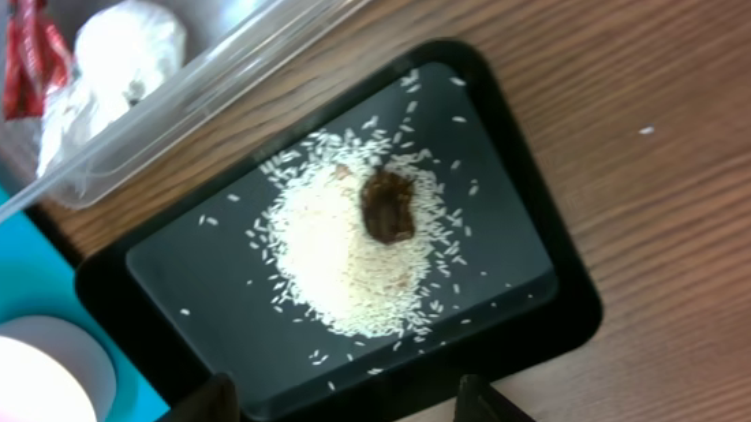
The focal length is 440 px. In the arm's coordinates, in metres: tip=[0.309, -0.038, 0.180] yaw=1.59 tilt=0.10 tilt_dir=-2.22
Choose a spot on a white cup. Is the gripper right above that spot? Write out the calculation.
White cup: pixel (22, 385)
Spot straight below the gripper: (369, 190)
Offset right in the image ≈ -0.232 m
Offset up in the image ≈ -0.137 m
Image right, in the arm's axes = (cos(yaw), sin(yaw)) = (cos(1.59), sin(1.59)) = (-0.019, 1.000)
Image up, in the arm's axes = (-sin(yaw), cos(yaw)) = (-1.000, -0.019)
Move = offset right * image right + offset up * image up = -0.232 * (-0.019, 1.000) + (-0.137) * (-1.000, -0.019) = (0.141, -0.229) m
Target = tip + move = (0.309, -0.038) + (0.141, -0.229) = (0.450, -0.267) m
Length of the move = sqrt(0.141^2 + (-0.229)^2) = 0.269 m
Lined up (within 0.02 m)? 0.269 >= 0.02, so no
